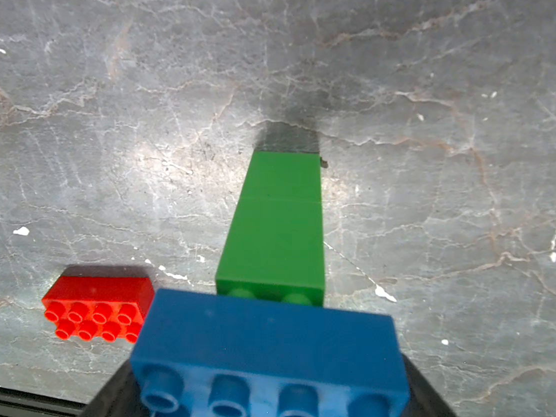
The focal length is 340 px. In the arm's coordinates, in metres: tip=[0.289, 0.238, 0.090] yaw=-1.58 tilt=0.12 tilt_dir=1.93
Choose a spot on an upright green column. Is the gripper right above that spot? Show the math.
Upright green column: at (276, 236)
Where the gripper would land: (268, 373)
Gap right in the picture ≈ 0.000 m
Gap up in the picture ≈ 0.022 m
Picture right, in the arm's axes = (cos(yaw), sin(yaw)) = (cos(-1.58), sin(-1.58)) = (-0.009, -1.000)
Picture up, in the arm's axes = (-sin(yaw), cos(yaw)) = (1.000, -0.009)
Move = gap right × picture right + gap up × picture up = 0.000 × (-0.009, -1.000) + 0.022 × (1.000, -0.009) = (0.022, 0.000) m
Target = tip + move = (0.289, 0.238) + (0.022, 0.000) = (0.311, 0.238) m
Distance to move = √(0.022² + 0.000²) = 0.022 m
Lined up (within 0.02 m)? 0.022 ≥ 0.02, so no
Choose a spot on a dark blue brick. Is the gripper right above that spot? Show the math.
Dark blue brick: at (263, 339)
Where the gripper would land: (268, 373)
Gap right in the picture ≈ 0.000 m
Gap up in the picture ≈ 0.019 m
Picture right, in the arm's axes = (cos(yaw), sin(yaw)) = (cos(-1.58), sin(-1.58)) = (-0.009, -1.000)
Picture up, in the arm's axes = (-sin(yaw), cos(yaw)) = (1.000, -0.009)
Move = gap right × picture right + gap up × picture up = 0.000 × (-0.009, -1.000) + 0.019 × (1.000, -0.009) = (0.019, 0.000) m
Target = tip + move = (0.289, 0.238) + (0.019, 0.000) = (0.308, 0.238) m
Distance to move = √(0.019² + 0.000²) = 0.019 m
Lined up (within 0.02 m)? 0.019 < 0.02, so yes
